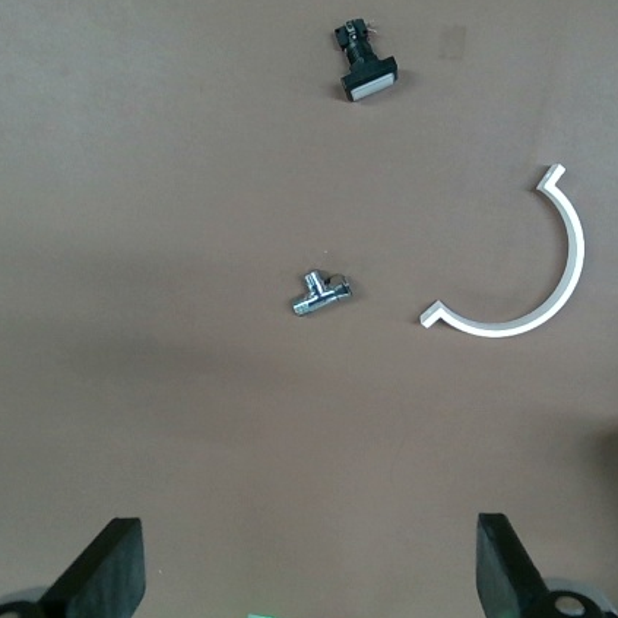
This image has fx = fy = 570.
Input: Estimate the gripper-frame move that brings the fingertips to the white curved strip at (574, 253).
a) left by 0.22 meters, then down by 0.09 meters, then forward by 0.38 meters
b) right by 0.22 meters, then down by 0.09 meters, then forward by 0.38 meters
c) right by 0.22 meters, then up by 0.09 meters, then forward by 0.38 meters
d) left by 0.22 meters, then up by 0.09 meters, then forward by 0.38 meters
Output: c) right by 0.22 meters, then up by 0.09 meters, then forward by 0.38 meters
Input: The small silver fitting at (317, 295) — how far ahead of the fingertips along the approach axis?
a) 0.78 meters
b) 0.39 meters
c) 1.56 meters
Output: b) 0.39 meters
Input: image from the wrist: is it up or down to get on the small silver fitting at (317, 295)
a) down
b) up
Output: b) up
